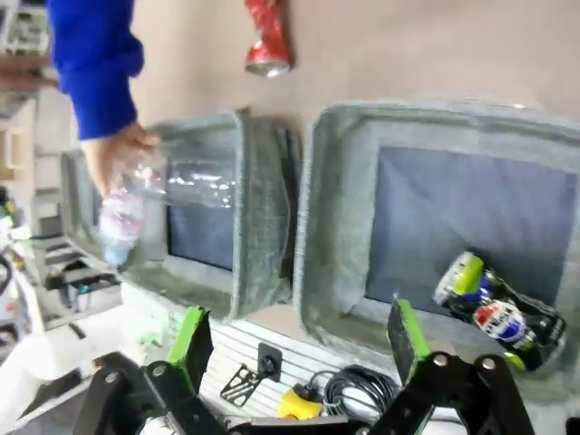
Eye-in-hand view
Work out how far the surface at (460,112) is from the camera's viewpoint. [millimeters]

204 millimetres or so.

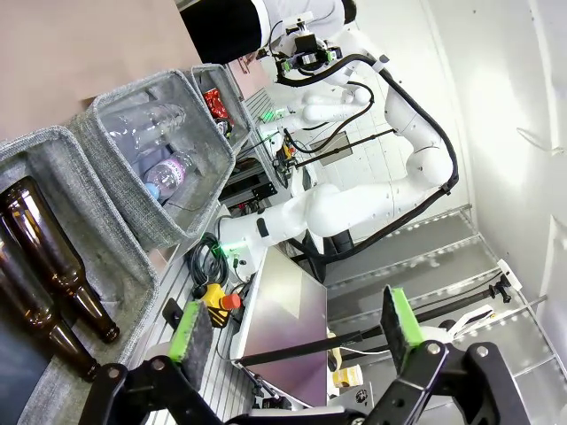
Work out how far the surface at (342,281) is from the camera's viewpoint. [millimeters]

3900 millimetres or so.

